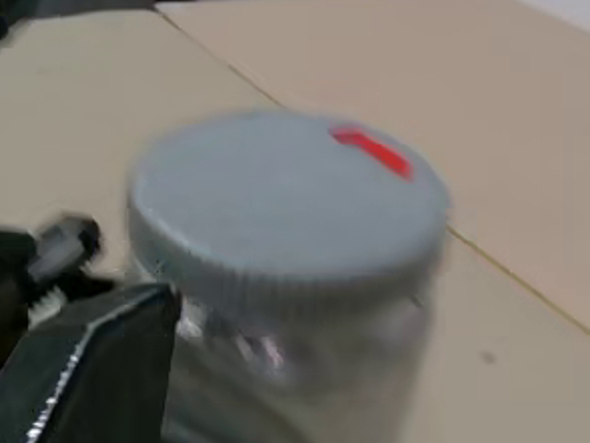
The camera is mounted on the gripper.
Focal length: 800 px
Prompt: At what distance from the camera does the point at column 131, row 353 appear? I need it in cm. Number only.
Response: 8.4

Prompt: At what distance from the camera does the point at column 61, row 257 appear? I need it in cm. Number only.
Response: 18.1

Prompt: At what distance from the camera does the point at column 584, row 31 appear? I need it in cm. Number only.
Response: 76.6

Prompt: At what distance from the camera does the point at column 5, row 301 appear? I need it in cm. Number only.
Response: 16.9

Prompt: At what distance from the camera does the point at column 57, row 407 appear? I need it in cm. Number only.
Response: 6.7

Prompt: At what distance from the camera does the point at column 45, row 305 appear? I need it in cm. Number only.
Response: 18.0

